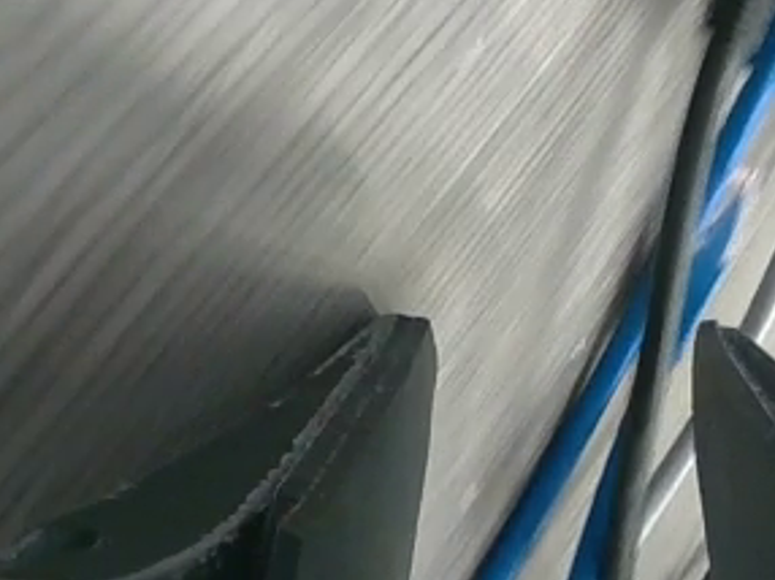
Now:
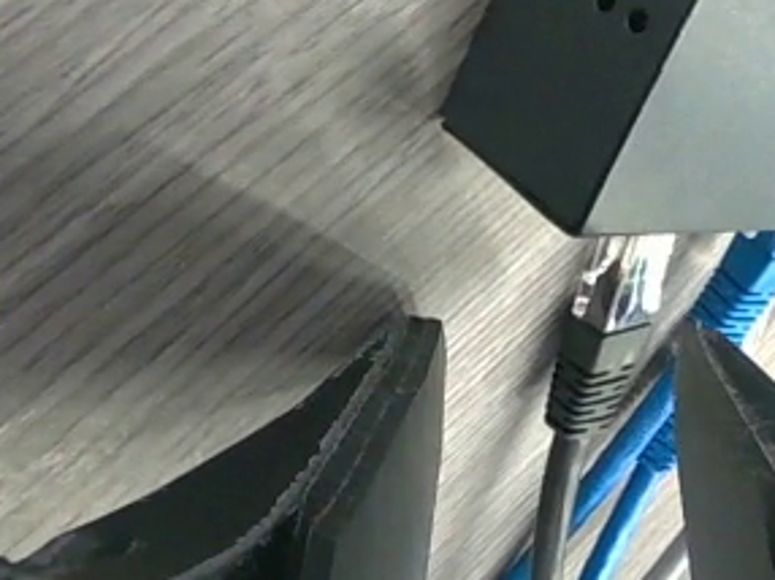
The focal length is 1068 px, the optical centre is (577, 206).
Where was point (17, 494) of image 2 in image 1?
out of view
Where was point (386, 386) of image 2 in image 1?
on the gripper
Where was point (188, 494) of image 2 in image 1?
on the gripper
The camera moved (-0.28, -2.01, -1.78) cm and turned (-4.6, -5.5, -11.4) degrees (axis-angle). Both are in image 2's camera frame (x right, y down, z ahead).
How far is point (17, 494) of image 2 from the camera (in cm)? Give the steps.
Same point in image 1: out of view, so can't triangulate
Depth by eye ≈ 11.6 cm
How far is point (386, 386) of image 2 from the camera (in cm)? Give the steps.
Same point in image 1: it moves with the camera, so can't triangulate
Depth by eye ≈ 11.3 cm
